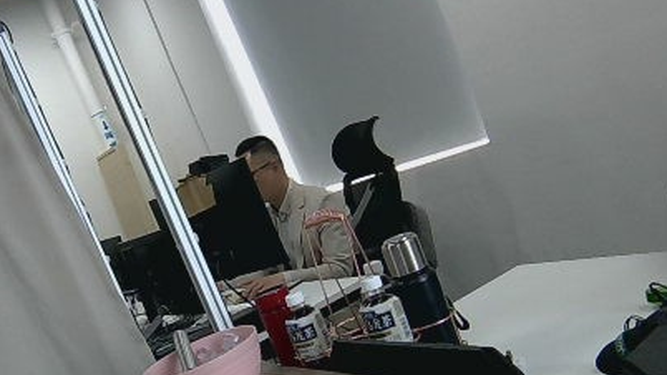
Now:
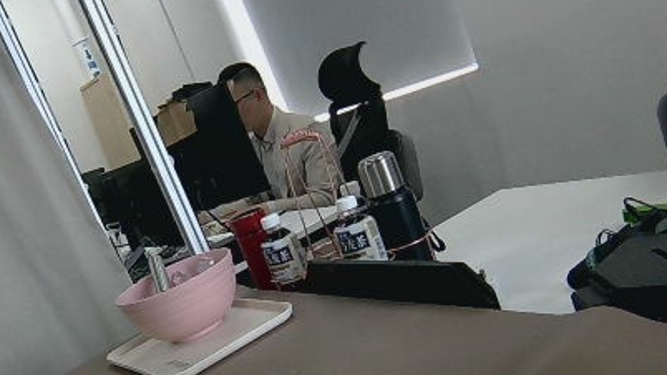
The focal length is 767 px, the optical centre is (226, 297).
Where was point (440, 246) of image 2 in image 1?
[464, 324]
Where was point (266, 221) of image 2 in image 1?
[290, 299]
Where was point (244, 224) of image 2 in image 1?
[268, 301]
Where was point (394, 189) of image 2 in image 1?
[417, 270]
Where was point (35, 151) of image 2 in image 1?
[59, 225]
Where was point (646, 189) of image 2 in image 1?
[666, 269]
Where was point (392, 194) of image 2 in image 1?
[416, 275]
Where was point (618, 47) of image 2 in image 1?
[628, 123]
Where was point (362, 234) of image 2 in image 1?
[388, 314]
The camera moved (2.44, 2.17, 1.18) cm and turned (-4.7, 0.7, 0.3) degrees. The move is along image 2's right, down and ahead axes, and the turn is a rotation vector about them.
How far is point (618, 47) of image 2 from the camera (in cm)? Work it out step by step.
In image 1: (628, 123)
Lens distortion: small
Without the rotation = (628, 123) rotated by (4.7, -0.7, -0.3) degrees = (624, 55)
Disparity in y = 55 - 47 = 8 px, too small to triangulate
Depth ≈ 266.7 cm
